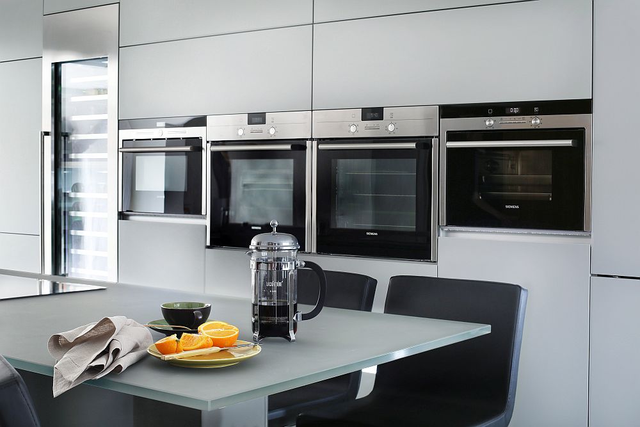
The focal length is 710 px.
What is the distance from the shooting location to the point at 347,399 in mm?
2197

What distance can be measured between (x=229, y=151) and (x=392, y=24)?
1151 millimetres

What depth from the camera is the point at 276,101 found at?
3.75 metres

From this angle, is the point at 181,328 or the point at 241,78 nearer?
the point at 181,328

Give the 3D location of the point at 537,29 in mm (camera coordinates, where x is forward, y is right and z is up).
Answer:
(3014, 923, 780)

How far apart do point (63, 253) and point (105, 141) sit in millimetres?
827

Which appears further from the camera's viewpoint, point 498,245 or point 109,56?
point 109,56

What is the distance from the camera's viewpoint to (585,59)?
291 cm

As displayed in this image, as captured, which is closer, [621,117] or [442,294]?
[442,294]

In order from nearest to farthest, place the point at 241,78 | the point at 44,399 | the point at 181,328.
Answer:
the point at 181,328
the point at 44,399
the point at 241,78

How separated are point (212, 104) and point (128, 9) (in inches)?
36.6

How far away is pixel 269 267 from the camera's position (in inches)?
62.3

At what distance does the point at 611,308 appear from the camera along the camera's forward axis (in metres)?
2.83

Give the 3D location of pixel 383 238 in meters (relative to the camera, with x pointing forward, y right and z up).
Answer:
(3.42, 0.31, -0.12)

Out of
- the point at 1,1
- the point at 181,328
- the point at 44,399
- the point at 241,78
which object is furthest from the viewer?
the point at 1,1

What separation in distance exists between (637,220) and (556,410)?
2.78ft

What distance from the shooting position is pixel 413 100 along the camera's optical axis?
333 centimetres

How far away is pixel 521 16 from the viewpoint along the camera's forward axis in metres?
3.05

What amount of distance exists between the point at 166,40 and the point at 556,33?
2259 mm

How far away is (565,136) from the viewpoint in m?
2.96

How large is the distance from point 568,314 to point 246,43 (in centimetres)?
217

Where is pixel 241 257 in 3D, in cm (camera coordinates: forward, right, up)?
(385, -43, -24)

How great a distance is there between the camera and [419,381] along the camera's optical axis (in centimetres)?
213
